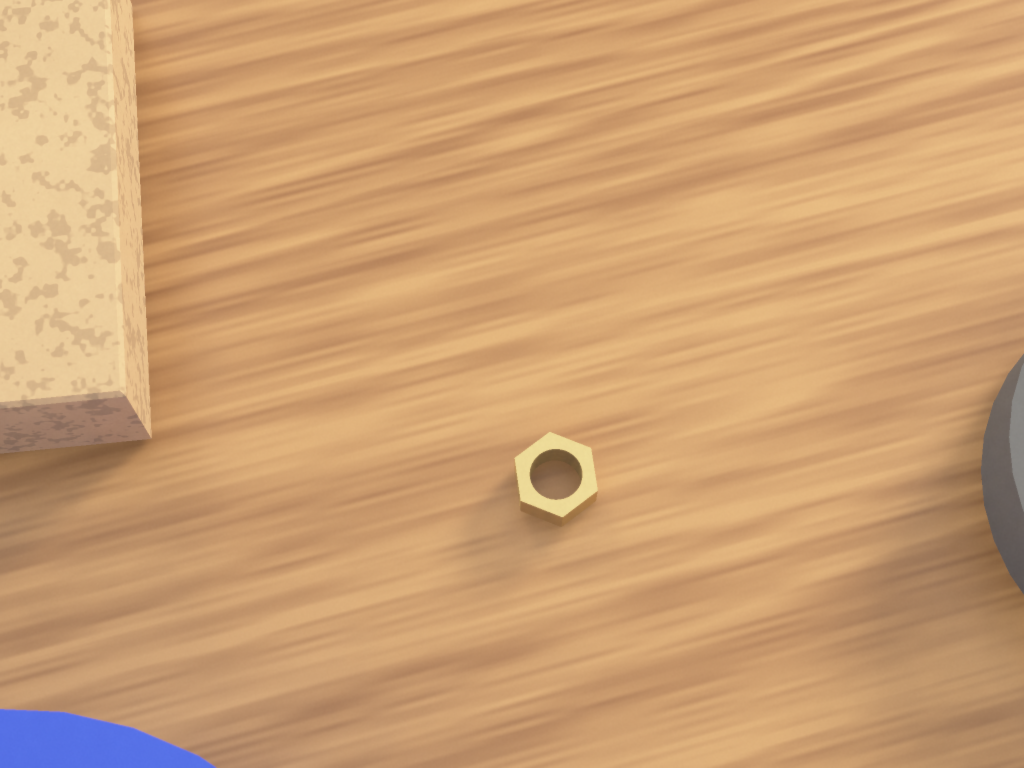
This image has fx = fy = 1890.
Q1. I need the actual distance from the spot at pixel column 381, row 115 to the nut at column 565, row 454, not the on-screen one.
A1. approximately 73 mm

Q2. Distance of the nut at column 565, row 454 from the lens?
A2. approximately 316 mm

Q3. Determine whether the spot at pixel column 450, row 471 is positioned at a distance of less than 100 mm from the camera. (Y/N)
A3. N

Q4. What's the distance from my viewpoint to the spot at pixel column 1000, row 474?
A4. approximately 308 mm

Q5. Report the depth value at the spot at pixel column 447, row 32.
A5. approximately 347 mm

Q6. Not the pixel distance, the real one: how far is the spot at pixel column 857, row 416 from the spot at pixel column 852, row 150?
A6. approximately 50 mm

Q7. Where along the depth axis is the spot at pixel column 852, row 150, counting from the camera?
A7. approximately 339 mm

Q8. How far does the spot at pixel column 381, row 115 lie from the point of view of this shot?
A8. approximately 341 mm

